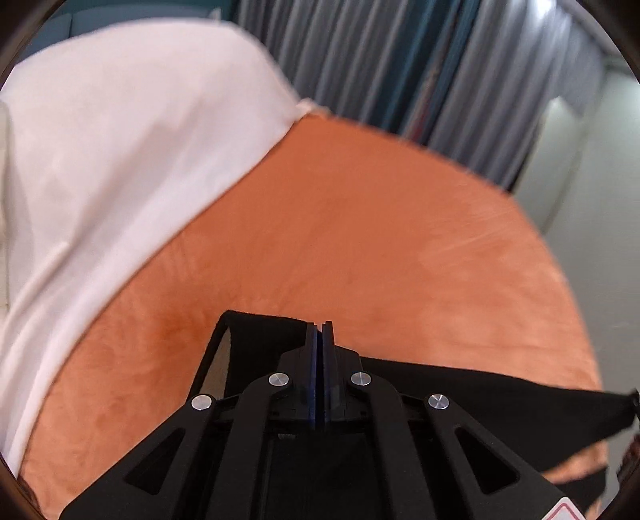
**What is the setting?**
It looks like a bedroom, with curtains in the background.

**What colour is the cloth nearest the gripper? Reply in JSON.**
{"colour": "black"}

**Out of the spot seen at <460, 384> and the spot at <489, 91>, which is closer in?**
the spot seen at <460, 384>

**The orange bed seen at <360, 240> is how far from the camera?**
about 37.7 cm

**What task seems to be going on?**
The gripper seems to be handling a piece of black fabric, perhaps to fold or move it.

